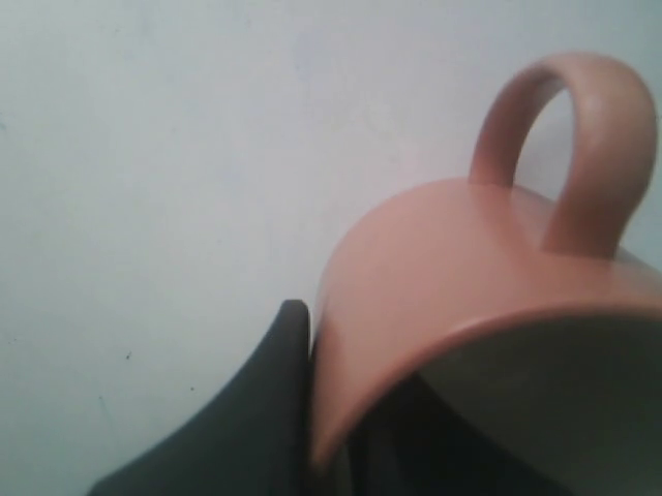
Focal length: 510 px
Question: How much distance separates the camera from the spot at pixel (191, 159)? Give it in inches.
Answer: Depth: 6.5 in.

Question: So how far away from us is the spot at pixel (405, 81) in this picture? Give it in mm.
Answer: I'd say 158 mm.

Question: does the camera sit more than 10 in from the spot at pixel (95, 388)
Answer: Nope.

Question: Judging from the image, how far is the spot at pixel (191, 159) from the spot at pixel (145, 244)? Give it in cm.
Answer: I get 3.3 cm.

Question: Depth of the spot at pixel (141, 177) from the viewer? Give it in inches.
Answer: That's 6.6 in.

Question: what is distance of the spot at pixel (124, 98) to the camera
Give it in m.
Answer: Estimated at 0.162 m.

